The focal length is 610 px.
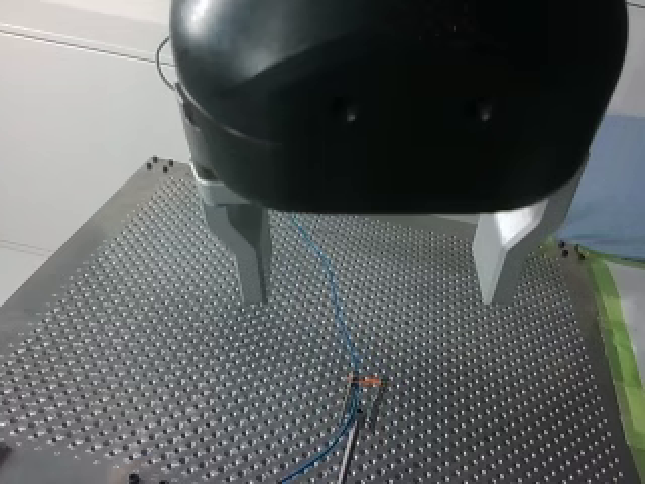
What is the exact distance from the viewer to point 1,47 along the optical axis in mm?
1612

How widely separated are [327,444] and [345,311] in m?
0.236

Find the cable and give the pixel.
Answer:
(333, 295)

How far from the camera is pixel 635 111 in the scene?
151.7 centimetres

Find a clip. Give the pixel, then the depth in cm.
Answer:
(367, 380), 73.3 cm

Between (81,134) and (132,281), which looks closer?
(132,281)

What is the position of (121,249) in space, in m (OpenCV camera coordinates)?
(-0.295, 0.011, 0.906)

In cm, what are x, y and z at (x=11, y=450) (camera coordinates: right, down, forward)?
(-30.4, 20.4, 59.8)

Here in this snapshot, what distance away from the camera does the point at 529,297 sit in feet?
3.134

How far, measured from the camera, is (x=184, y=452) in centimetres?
62.5

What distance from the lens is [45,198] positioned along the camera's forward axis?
72.53 inches

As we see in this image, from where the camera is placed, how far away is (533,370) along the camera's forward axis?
811 mm

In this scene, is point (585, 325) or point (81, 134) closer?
point (585, 325)

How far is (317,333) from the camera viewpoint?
810 mm

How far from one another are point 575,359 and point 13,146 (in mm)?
1594

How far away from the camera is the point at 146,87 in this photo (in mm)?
1593

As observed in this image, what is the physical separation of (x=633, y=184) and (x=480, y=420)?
78.1 cm

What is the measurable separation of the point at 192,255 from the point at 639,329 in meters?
0.689
